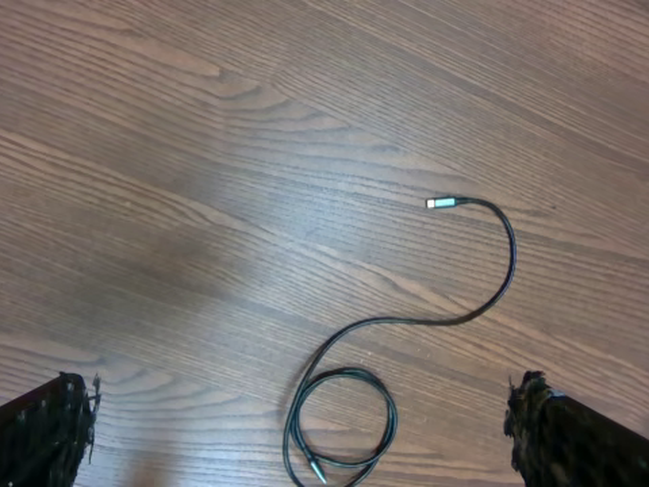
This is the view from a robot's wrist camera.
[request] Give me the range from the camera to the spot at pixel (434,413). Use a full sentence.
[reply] Looking through the camera, the spot at pixel (434,413) is about 47.0 centimeters away.
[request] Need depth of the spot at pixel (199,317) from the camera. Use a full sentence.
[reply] The spot at pixel (199,317) has a depth from the camera of 40.8 centimeters.
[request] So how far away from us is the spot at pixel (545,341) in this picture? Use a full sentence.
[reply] The estimated depth of the spot at pixel (545,341) from the camera is 49.6 centimeters.
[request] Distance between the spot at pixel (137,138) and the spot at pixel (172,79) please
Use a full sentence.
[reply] As the crow flies, the spot at pixel (137,138) to the spot at pixel (172,79) is 6.3 centimeters.
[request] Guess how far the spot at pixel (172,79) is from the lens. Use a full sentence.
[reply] From the lens, the spot at pixel (172,79) is about 39.1 centimeters away.
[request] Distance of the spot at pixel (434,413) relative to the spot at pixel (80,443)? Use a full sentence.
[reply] A straight line from the spot at pixel (80,443) to the spot at pixel (434,413) would be 43.7 centimeters long.
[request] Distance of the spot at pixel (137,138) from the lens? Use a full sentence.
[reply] The depth of the spot at pixel (137,138) is 38.7 centimeters.
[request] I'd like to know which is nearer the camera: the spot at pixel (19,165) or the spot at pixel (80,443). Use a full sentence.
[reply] Out of the spot at pixel (19,165) and the spot at pixel (80,443), closest to the camera is the spot at pixel (80,443).
